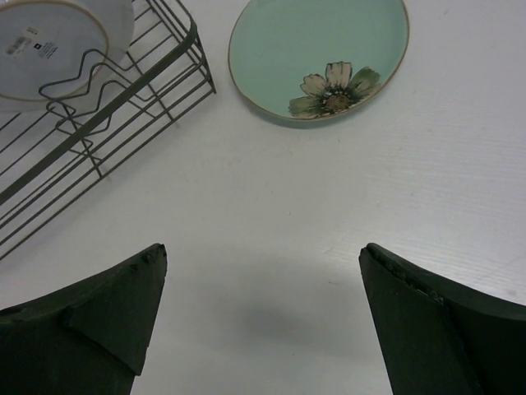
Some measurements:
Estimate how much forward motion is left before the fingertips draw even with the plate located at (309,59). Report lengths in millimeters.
278 mm
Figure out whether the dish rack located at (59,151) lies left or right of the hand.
left
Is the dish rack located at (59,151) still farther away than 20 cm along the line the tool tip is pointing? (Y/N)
N
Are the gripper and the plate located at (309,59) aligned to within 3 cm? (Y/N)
N
